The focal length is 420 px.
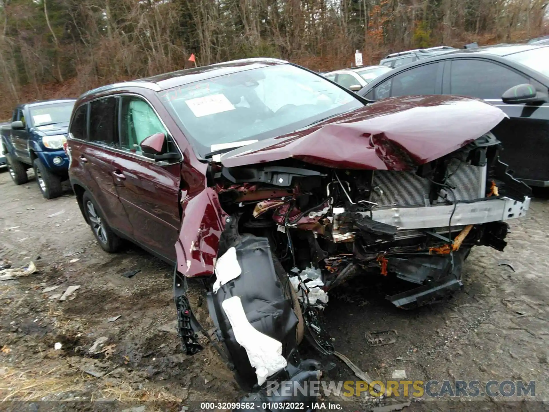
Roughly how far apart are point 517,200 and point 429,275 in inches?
27.5

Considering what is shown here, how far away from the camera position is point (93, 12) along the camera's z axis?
2438cm

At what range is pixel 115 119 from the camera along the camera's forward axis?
13.4ft

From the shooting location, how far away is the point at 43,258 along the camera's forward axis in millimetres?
5469

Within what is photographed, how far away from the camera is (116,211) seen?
433cm

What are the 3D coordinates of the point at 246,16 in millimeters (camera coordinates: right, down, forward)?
(-1454, -9768, 21766)

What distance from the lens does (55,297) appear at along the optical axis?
4312mm

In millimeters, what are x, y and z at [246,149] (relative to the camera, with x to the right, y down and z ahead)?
(-176, -358, 2688)

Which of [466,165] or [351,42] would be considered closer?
[466,165]

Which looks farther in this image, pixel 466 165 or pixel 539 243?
pixel 539 243

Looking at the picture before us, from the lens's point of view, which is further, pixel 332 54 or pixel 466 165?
pixel 332 54

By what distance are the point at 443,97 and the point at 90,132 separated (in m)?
3.66

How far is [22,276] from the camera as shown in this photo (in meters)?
4.91

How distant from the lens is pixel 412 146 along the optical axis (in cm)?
215

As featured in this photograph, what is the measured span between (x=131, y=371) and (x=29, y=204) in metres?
6.93

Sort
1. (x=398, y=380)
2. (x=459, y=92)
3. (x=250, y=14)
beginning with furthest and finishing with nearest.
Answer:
(x=250, y=14) > (x=459, y=92) > (x=398, y=380)

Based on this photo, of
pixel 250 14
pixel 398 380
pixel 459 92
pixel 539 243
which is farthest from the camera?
pixel 250 14

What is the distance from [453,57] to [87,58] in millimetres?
25194

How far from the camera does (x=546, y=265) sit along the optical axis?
3.38 m

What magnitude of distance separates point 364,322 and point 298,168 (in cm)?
133

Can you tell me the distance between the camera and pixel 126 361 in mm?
3113

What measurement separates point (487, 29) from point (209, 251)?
25.4m

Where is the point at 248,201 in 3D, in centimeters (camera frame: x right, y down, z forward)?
(-17, -3, 266)
